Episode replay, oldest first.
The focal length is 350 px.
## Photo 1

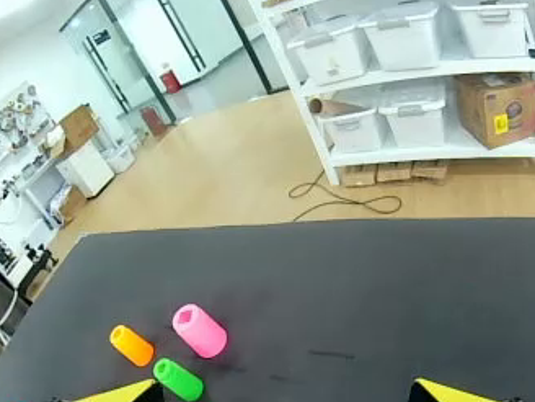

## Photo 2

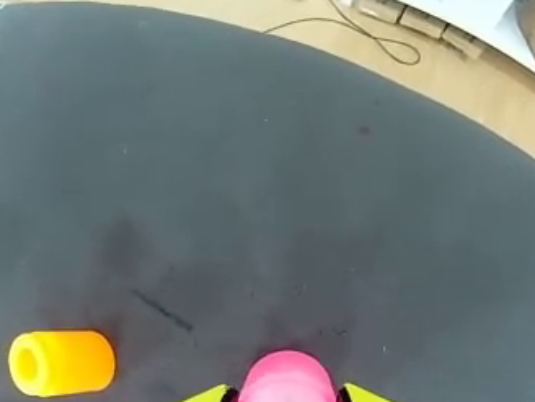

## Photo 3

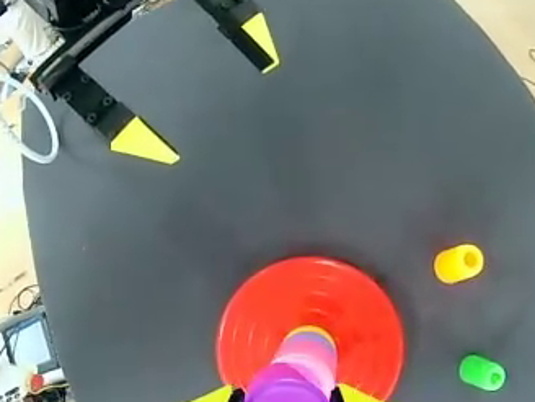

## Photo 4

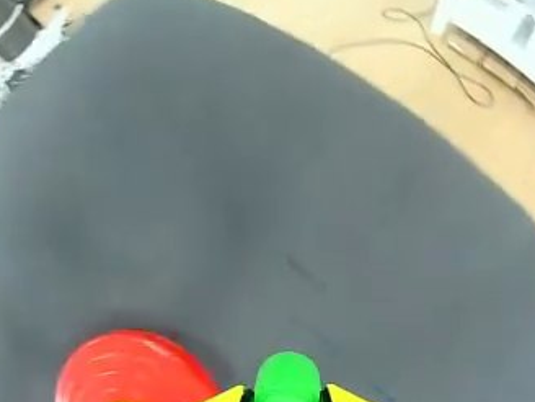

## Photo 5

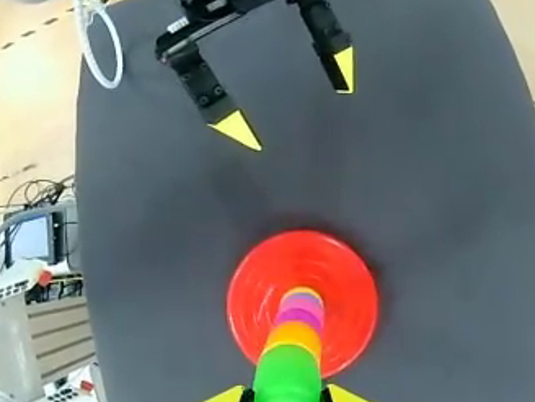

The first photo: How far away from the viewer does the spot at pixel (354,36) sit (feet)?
approx. 4.0 ft

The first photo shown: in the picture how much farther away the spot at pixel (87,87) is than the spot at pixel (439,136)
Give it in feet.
approx. 9.8 ft

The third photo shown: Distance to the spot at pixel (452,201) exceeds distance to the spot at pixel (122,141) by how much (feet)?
approx. 0.4 ft

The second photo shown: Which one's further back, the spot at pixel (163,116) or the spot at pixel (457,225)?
the spot at pixel (163,116)

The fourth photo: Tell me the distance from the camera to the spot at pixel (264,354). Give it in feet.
approx. 0.8 ft

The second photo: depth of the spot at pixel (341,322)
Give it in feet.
approx. 0.5 ft

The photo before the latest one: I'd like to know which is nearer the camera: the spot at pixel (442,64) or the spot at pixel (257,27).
the spot at pixel (257,27)

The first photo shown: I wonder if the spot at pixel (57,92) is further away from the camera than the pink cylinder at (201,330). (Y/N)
Y

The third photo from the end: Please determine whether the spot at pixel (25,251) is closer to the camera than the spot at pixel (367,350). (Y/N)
N

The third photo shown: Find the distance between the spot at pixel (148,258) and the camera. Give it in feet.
approx. 1.1 ft

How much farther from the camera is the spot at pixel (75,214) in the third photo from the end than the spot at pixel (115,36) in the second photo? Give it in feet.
0.4 ft

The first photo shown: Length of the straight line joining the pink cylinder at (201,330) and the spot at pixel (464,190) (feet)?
approx. 4.5 ft

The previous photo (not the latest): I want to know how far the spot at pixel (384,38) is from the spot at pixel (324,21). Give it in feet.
approx. 0.9 ft

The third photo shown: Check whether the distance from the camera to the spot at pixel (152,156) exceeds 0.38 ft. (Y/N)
Y

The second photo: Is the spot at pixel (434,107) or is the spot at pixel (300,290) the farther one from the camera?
the spot at pixel (434,107)

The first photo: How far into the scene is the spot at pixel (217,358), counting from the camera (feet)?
approx. 1.1 ft

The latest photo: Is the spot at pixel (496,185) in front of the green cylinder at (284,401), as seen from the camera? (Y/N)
N

